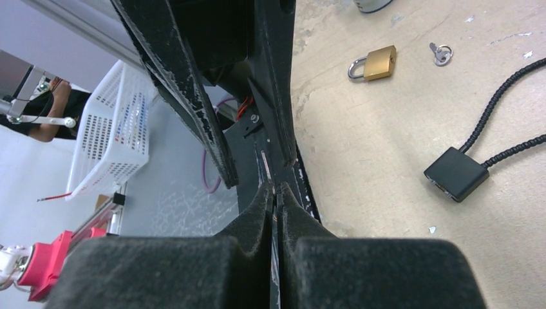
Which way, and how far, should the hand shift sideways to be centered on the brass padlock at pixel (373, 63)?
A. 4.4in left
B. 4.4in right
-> B
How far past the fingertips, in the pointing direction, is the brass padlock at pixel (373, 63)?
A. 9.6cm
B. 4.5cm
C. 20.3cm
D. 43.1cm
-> C
